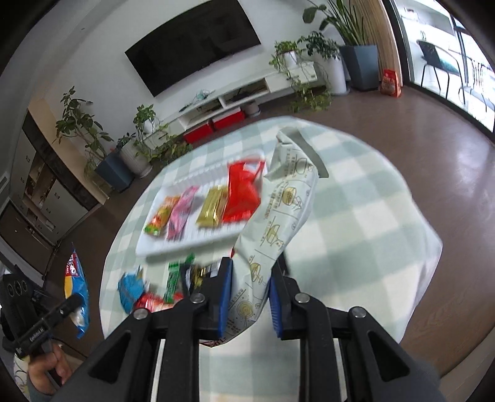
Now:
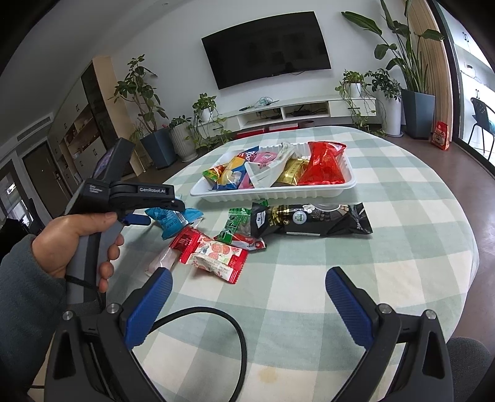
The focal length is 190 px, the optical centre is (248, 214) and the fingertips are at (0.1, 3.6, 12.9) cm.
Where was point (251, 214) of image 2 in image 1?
[181, 274]
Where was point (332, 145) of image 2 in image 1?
[248, 167]
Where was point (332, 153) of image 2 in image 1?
[248, 179]
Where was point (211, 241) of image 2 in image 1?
[160, 305]
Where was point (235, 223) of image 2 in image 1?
[173, 282]
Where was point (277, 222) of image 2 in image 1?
[198, 285]
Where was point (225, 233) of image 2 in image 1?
[167, 296]
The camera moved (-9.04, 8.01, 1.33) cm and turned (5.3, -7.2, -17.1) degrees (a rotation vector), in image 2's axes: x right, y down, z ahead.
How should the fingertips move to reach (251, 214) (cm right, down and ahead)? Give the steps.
In image 1: (181, 274)
Lens distortion: too large to triangulate
Depth by eye ≈ 23.4 cm
Right of the camera ≈ 0.5 cm
Down from the camera ≈ 0.1 cm
From the fingertips = (right, down, depth) − fingertips = (0.5, 0.1, 23.4) − (0.1, 3.6, 12.9) = (0.4, -3.5, 10.5) cm
Between the fingers? no
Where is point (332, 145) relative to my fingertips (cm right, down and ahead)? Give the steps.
In image 1: (248, 167)
Lens distortion: too large to triangulate
Depth by eye ≈ 29.1 cm
Right of the camera ≈ 14.6 cm
Down from the camera ≈ -12.0 cm
From the fingertips = (right, down, depth) − fingertips = (14.6, -12.0, 29.1) − (0.1, 3.6, 12.9) = (14.5, -15.6, 16.2) cm
Between the fingers? no
